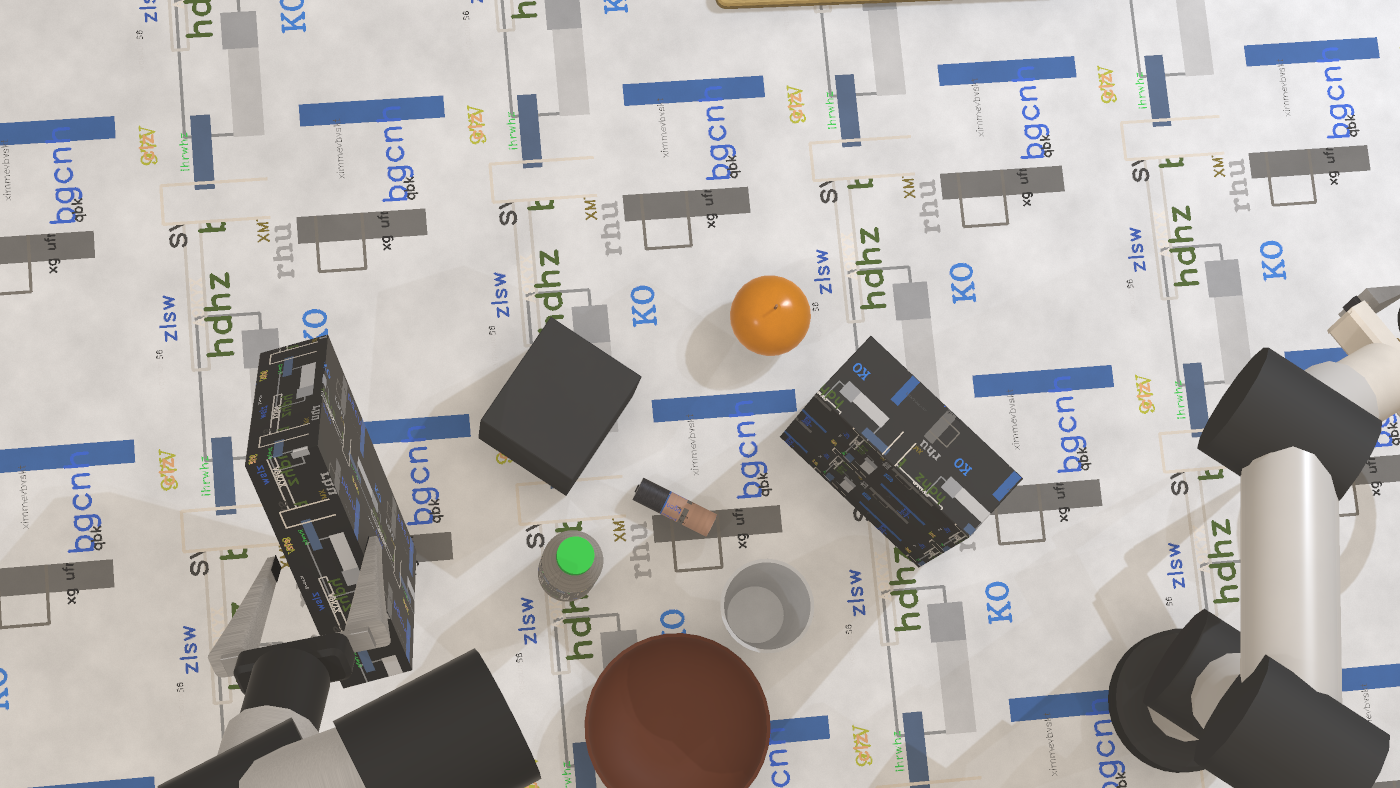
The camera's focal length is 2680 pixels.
The range from the camera to the surface at (x=798, y=113) is 2.34 m.
The range from the camera to the box seen at (x=329, y=497) is 2.00 m.
The range from the camera to the battery seen at (x=674, y=507) is 2.25 m.
The range from the camera to the surface at (x=297, y=466) is 1.98 m.
The range from the camera to the surface at (x=814, y=761) is 2.25 m.
The range from the camera to the surface at (x=1196, y=79) is 2.39 m.
Along the camera's viewing axis, the surface at (x=326, y=668) is 1.93 m out.
The depth at the surface at (x=1152, y=733) is 2.25 m.
